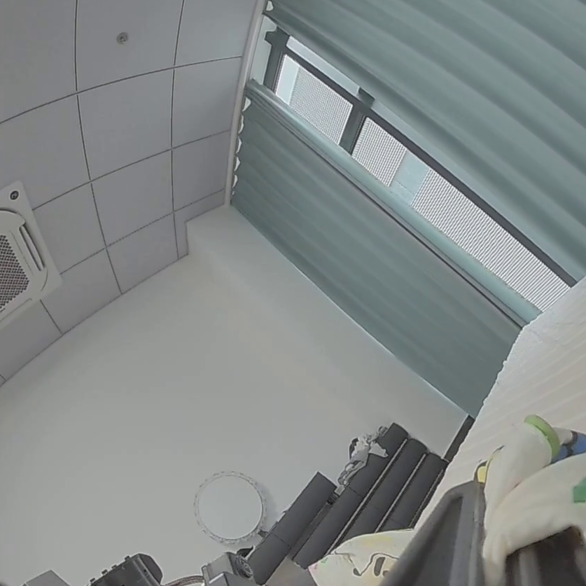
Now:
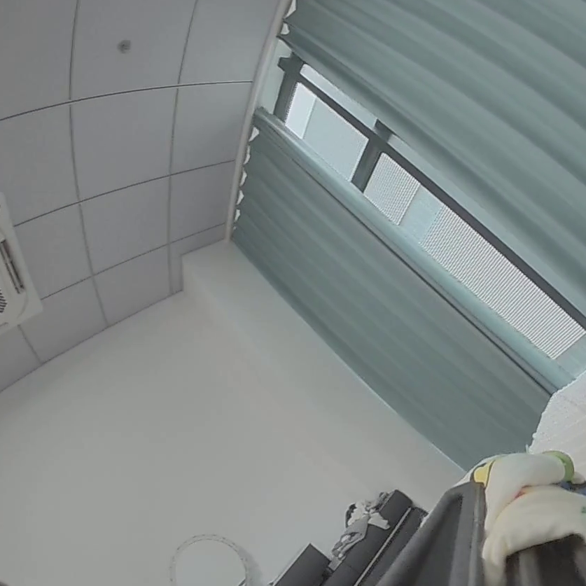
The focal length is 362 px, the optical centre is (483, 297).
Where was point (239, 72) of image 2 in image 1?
[230, 49]
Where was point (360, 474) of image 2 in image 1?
[359, 409]
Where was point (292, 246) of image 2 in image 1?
[288, 206]
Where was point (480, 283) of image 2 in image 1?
[459, 232]
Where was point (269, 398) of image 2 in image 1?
[275, 346]
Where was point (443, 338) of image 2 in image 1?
[429, 283]
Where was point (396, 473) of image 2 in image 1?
[393, 407]
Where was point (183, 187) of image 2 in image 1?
[184, 159]
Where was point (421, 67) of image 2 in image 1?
[398, 39]
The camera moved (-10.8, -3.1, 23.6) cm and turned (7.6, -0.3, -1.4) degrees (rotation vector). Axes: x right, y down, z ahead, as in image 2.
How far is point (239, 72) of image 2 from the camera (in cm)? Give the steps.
Match in image 1: (230, 49)
Lens distortion: too large to triangulate
Depth ≈ 172.7 cm
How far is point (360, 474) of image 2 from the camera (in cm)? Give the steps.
Match in image 1: (359, 409)
Lens distortion: too large to triangulate
Depth ≈ 232.0 cm
